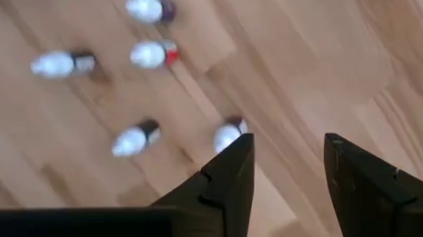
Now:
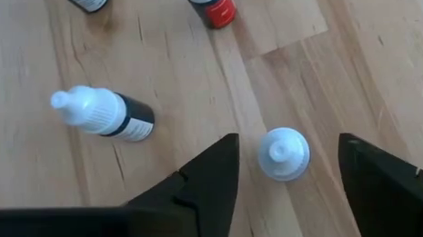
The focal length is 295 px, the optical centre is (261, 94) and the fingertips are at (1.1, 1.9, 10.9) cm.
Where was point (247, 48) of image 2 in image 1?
[194, 71]
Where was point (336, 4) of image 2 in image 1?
[237, 28]
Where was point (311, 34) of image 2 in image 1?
[228, 52]
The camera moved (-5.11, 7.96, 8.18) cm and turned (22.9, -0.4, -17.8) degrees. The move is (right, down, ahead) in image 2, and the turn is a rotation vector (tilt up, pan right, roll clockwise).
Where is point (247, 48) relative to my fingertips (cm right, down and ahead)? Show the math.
Match in image 1: (194, 71)
Lens distortion: small
With the camera's turn undone = (194, 71) rotated by (-22.9, 0.4, 17.8) degrees = (186, 170)
Shift in y = 170 - 48 = 122 px
Pixels from centre = 170 - 94 = 76 px
Depth = (focal length · move down - pixels from centre · move ahead) / shift = (295 · 7.96 - 76 · 8.18) / 122 = (2348.2 - 621.68) / 122 = 1726.52 / 122 = 14.2 cm
Right of the camera = (x - centre x) · depth / focal length = (247 - 261) · 14.2 / 295 = -0.7 cm
Down from the camera = (y - centre y) · depth / focal length = (48 - 94) · 14.2 / 295 = -2.2 cm
Offset = (right, down, depth) - fingertips = (-0.7, -2.2, 14.2) - (1.1, 1.9, 10.9) = (-1.8, -4.1, 3.3) cm
Would the fingertips close on that exact spot? no
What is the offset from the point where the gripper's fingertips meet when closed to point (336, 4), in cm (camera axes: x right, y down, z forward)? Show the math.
Match in image 1: (237, 28)
Lens distortion: small
With the camera's turn undone = (237, 28) rotated by (-22.9, 0.4, 17.8) degrees = (242, 142)
Shift in y = 142 - 4 = 138 px
Pixels from centre = 142 - 94 = 48 px
Depth = (focal length · move down - pixels from centre · move ahead) / shift = (295 · 7.96 - 48 · 8.18) / 138 = (2348.2 - 392.64) / 138 = 1955.56 / 138 = 14.2 cm
Right of the camera = (x - centre x) · depth / focal length = (336 - 261) · 14.2 / 295 = 3.6 cm
Down from the camera = (y - centre y) · depth / focal length = (4 - 94) · 14.2 / 295 = -4.3 cm
Offset = (right, down, depth) - fingertips = (3.6, -4.3, 14.2) - (1.1, 1.9, 10.9) = (2.5, -6.2, 3.3) cm
Would the fingertips close on that exact spot? no
